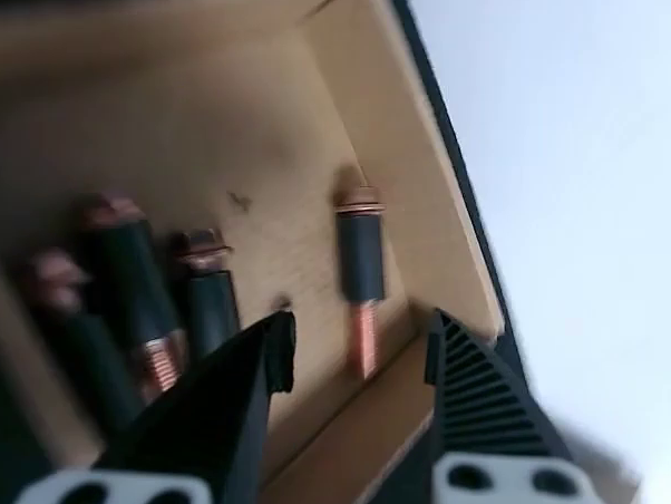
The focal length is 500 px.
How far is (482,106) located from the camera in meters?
0.247

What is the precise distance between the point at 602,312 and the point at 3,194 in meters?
0.258

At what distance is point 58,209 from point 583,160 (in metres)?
0.215

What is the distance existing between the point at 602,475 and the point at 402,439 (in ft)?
0.538

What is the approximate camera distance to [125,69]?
17.4cm

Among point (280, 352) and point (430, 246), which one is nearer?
point (280, 352)

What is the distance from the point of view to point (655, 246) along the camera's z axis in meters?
0.229

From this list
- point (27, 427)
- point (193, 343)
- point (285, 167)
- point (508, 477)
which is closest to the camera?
point (508, 477)

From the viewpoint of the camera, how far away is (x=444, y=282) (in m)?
0.255

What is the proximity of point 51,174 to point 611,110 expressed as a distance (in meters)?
0.219

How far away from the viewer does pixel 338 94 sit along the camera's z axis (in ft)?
0.784

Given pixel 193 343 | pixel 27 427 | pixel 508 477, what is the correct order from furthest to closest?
pixel 193 343
pixel 27 427
pixel 508 477

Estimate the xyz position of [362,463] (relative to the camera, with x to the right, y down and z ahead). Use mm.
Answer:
(11, 82, 200)

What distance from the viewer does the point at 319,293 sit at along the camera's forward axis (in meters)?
0.228

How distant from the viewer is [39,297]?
14.6cm

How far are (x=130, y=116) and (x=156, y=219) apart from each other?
0.036 meters

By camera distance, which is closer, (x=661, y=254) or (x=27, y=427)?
(x=27, y=427)

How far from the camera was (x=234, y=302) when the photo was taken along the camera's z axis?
0.619 feet

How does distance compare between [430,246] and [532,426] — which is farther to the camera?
[430,246]

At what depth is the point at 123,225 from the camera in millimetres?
159

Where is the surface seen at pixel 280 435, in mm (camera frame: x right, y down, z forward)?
(-22, 74, 206)

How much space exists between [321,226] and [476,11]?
122mm

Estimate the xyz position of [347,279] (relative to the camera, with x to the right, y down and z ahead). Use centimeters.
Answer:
(0.5, 1.3, 23.5)
